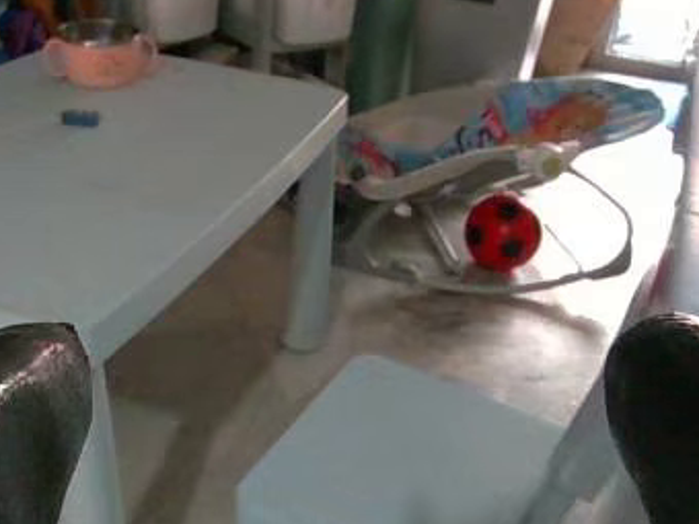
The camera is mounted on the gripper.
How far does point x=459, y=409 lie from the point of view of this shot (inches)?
35.1
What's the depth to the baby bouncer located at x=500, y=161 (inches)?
58.5
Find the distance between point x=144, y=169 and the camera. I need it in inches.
37.0
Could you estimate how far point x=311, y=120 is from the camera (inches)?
44.0
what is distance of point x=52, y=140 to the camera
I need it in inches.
38.5
